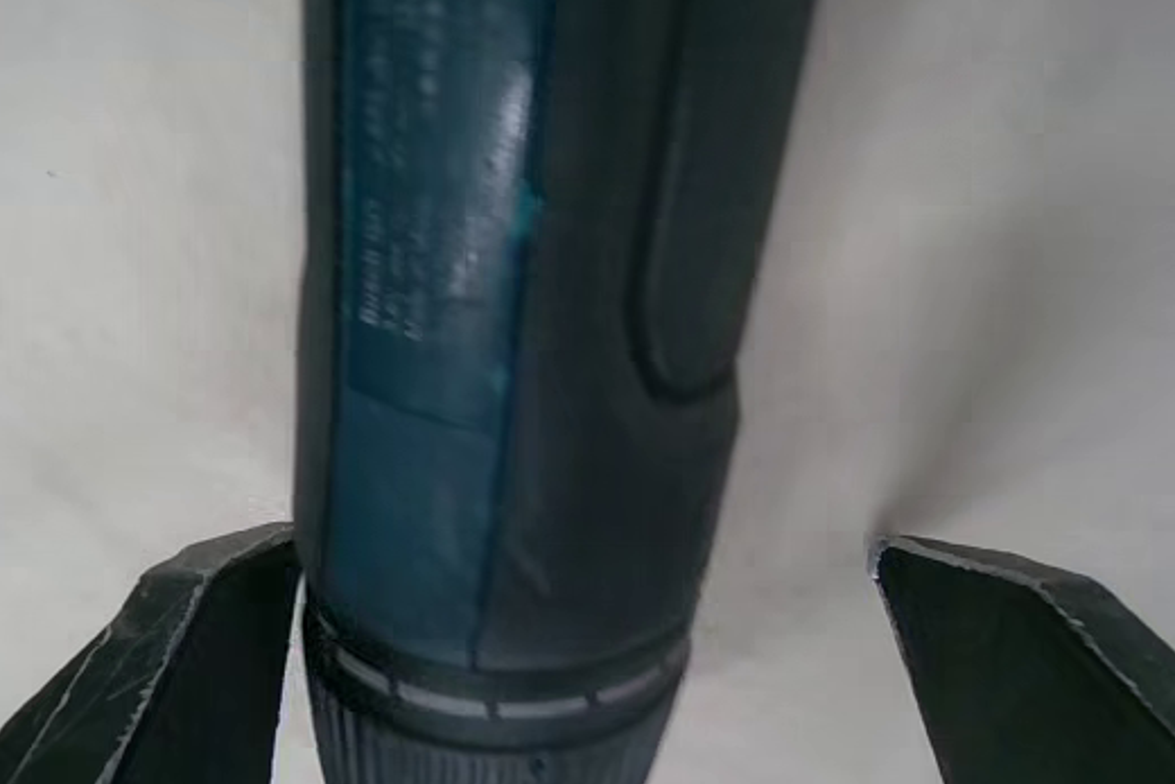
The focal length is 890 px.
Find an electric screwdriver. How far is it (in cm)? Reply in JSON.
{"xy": [550, 98], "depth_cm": 5.7}
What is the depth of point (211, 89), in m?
0.088
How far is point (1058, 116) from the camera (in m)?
0.078
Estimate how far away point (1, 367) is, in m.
0.107
